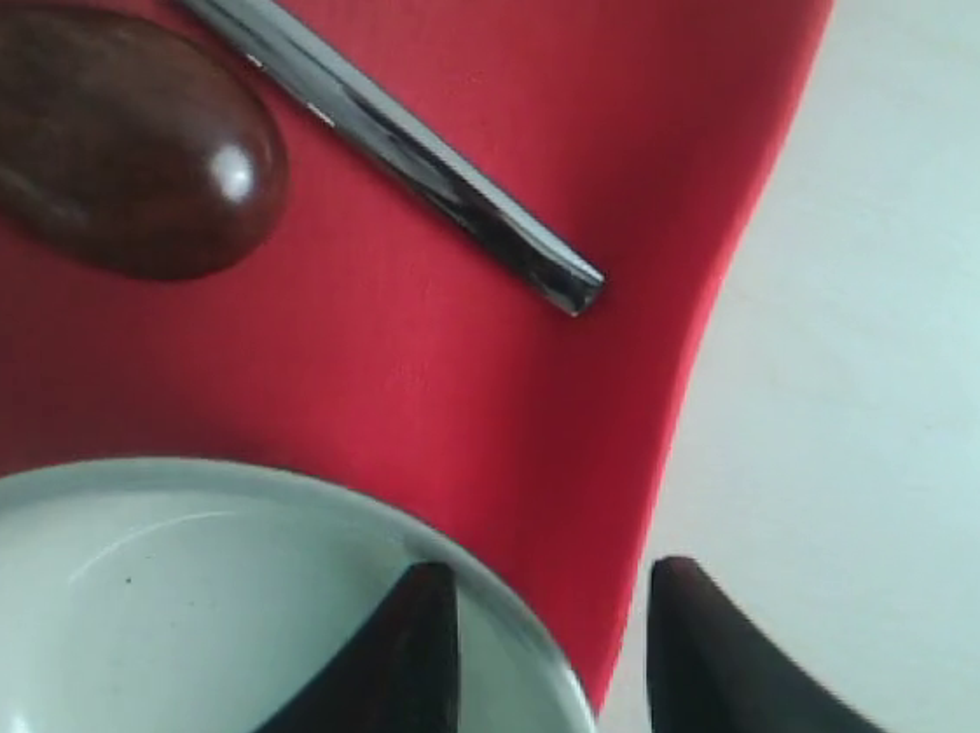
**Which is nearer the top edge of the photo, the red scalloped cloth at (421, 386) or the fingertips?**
The red scalloped cloth at (421, 386) is closer to the top edge than the fingertips.

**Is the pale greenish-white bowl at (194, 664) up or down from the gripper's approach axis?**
You'd move down.

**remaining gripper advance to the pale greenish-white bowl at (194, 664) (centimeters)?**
3.6 centimeters or so.

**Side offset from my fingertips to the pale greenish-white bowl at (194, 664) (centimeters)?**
6.7 centimeters left, approximately.

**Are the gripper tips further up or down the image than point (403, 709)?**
In the image, the gripper tips appear further up.

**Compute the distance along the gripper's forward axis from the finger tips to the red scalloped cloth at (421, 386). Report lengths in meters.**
0.053 meters in the pointing direction.

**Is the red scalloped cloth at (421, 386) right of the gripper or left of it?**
It's left for the red scalloped cloth at (421, 386).

